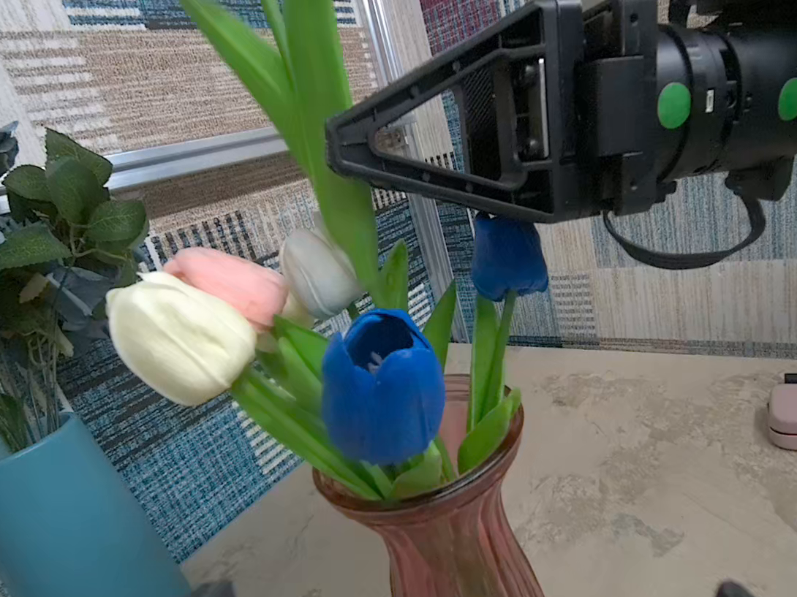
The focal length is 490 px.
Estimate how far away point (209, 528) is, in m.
0.599
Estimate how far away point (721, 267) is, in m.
0.658
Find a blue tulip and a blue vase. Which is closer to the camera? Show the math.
Blue tulip: pixel (385, 387), depth ≈ 12.0 cm
Blue vase: pixel (88, 570), depth ≈ 35.0 cm
Comparison: 12.0 < 35.0
Closer to the camera: blue tulip
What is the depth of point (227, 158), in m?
0.554
